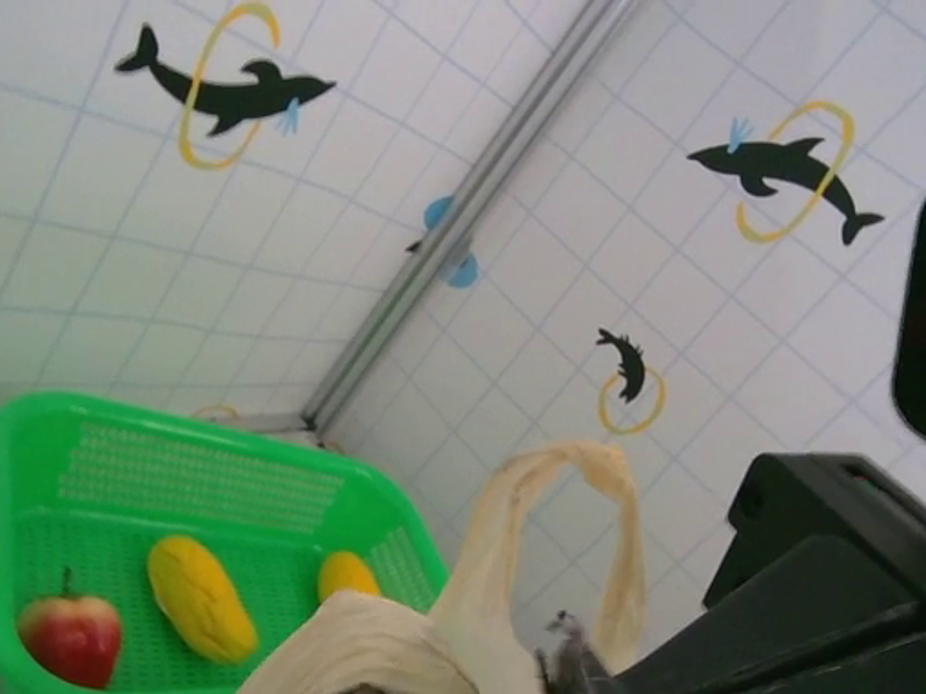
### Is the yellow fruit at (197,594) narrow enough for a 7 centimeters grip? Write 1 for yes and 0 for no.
1

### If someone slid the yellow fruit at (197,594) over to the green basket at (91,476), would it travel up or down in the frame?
up

